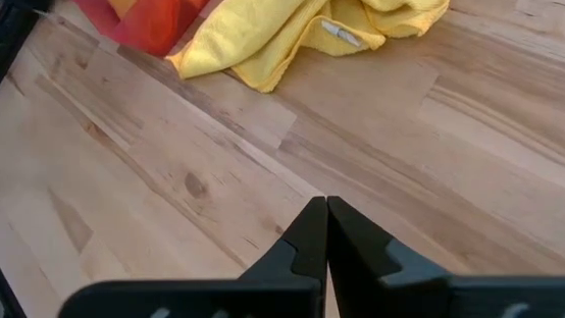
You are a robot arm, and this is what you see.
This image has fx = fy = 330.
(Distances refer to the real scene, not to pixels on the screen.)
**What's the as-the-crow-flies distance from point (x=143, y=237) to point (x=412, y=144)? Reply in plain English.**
As the crow flies, point (x=143, y=237) to point (x=412, y=144) is 27.3 cm.

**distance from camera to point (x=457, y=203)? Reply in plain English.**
From where the picture was taken, point (x=457, y=203) is about 22.2 cm away.

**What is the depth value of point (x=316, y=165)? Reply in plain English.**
Seen from the camera, point (x=316, y=165) lies at a depth of 27.4 cm.

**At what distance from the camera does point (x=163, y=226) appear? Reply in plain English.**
Measured from the camera, point (x=163, y=226) is 33.3 cm away.

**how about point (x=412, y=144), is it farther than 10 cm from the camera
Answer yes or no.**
Yes.

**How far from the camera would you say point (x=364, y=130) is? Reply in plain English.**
From the lens, point (x=364, y=130) is about 26.1 cm away.

